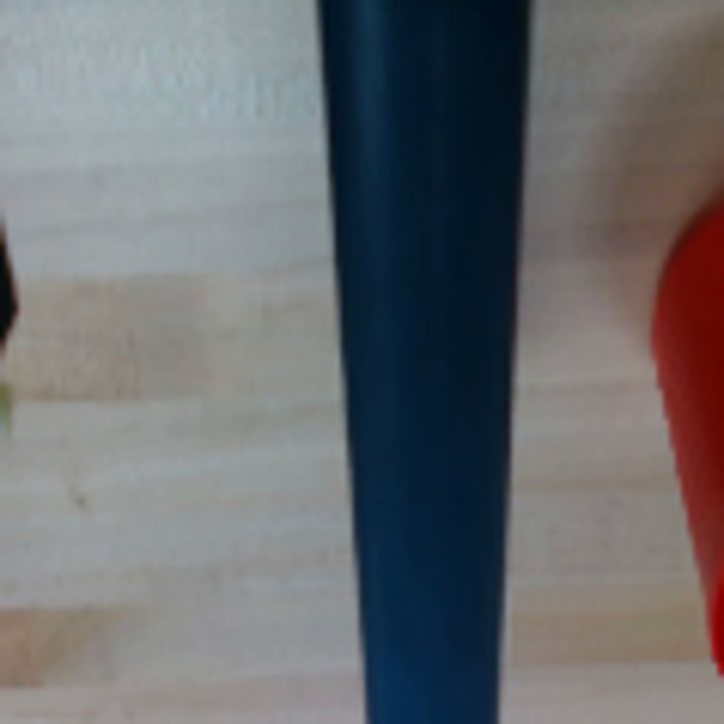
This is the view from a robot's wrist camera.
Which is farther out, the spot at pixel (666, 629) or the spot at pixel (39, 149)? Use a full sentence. For the spot at pixel (666, 629) versus the spot at pixel (39, 149), the deeper object is the spot at pixel (666, 629).
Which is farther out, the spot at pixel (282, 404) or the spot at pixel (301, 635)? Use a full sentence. For the spot at pixel (282, 404) versus the spot at pixel (301, 635), the deeper object is the spot at pixel (301, 635).
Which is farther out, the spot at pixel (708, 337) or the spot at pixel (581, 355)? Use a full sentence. For the spot at pixel (708, 337) versus the spot at pixel (581, 355), the deeper object is the spot at pixel (581, 355).
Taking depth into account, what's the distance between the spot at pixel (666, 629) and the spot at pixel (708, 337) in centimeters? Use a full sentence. Measured in 3D, the distance from the spot at pixel (666, 629) to the spot at pixel (708, 337) is 13.7 centimeters.
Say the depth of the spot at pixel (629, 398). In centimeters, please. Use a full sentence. The spot at pixel (629, 398) is at a depth of 25.1 centimeters.
